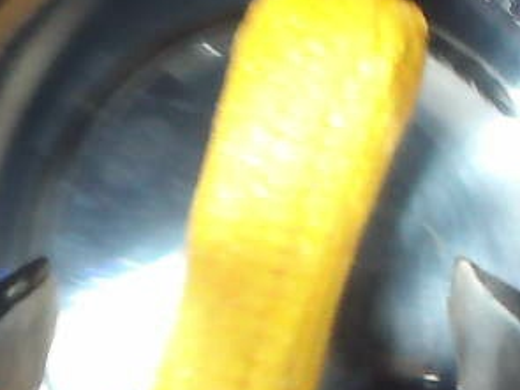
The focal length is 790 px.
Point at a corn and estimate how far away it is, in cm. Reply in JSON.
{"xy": [274, 304], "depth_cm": 14.8}
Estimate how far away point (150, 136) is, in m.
0.223
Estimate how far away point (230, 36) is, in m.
0.223
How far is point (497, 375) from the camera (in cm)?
11.2
